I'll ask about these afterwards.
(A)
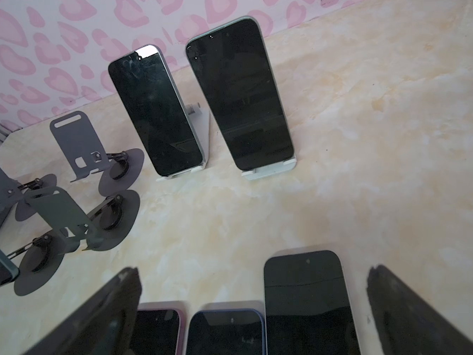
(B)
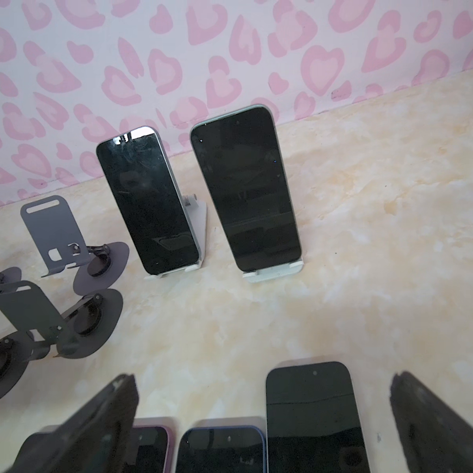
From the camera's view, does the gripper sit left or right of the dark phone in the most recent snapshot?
Left.
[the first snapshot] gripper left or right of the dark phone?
Left.
